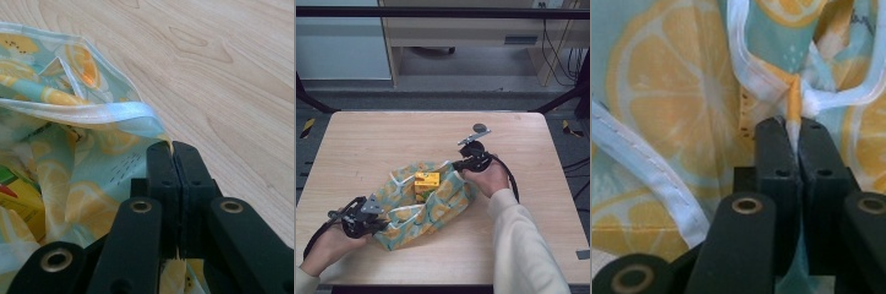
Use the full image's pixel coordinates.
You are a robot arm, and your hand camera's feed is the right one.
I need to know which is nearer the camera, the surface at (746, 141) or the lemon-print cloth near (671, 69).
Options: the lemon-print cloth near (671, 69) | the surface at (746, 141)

the lemon-print cloth near (671, 69)

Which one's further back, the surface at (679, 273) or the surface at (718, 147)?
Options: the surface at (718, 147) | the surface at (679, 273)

the surface at (718, 147)

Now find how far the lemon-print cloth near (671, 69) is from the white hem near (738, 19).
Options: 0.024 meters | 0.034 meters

0.034 meters

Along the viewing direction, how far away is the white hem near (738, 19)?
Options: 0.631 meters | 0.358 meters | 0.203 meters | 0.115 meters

0.115 meters

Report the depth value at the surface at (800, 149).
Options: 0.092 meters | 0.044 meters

0.092 meters

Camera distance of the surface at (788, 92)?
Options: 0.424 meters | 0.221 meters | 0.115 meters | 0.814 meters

0.115 meters

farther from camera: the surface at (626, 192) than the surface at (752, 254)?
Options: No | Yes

Yes

